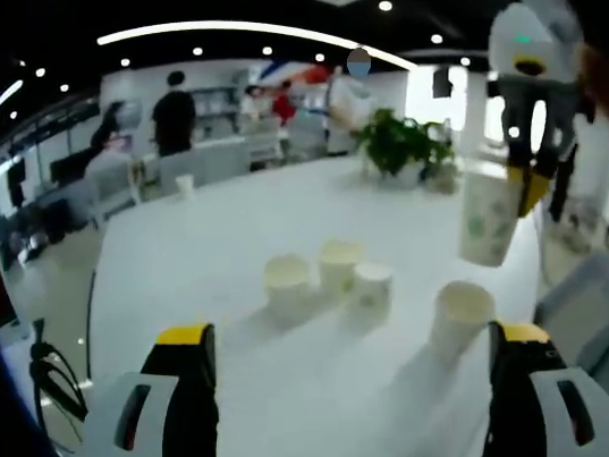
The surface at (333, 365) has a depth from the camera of 26.5 centimeters.
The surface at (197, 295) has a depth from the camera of 39.4 centimeters.
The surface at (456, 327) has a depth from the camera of 20.2 centimeters.
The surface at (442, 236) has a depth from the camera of 52.4 centimeters.
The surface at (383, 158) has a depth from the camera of 83.2 centimeters.
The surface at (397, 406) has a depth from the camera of 20.0 centimeters.
